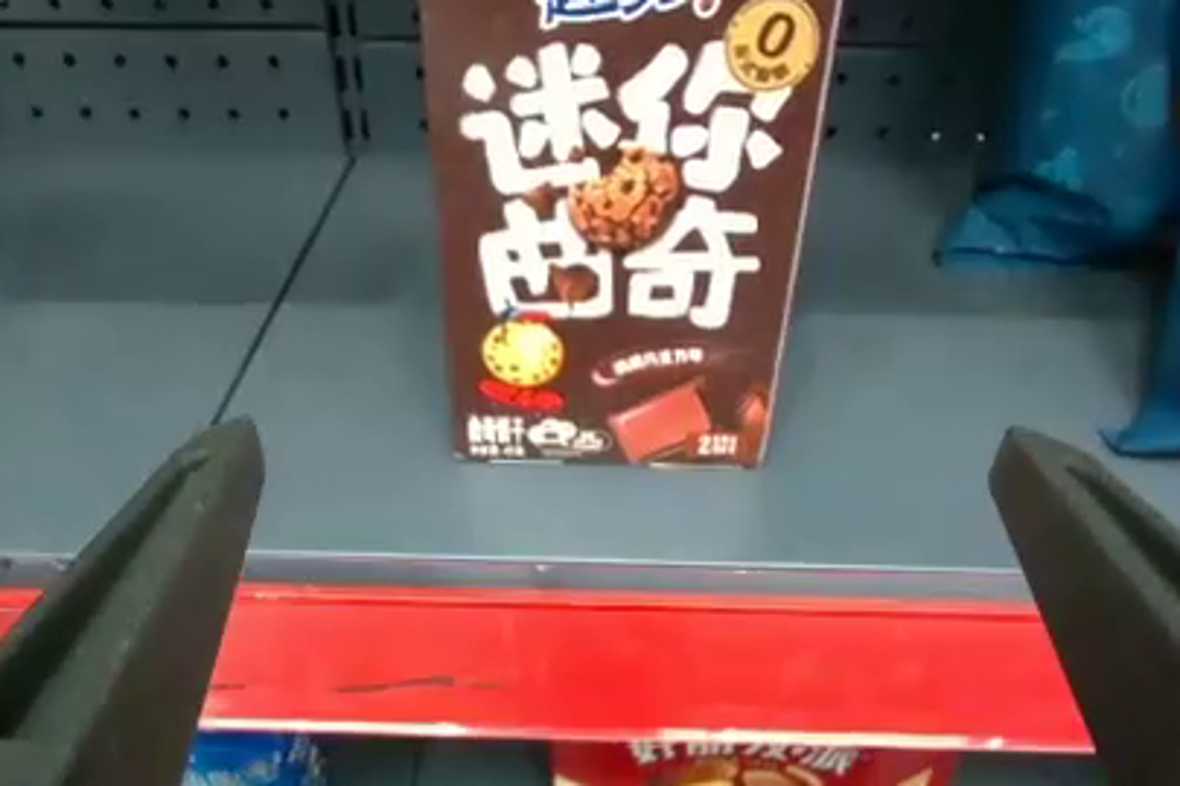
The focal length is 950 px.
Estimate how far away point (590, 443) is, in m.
0.292
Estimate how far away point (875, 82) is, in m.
0.471
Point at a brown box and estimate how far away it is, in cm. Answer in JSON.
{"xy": [624, 71], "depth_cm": 22.4}
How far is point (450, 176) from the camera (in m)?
0.237
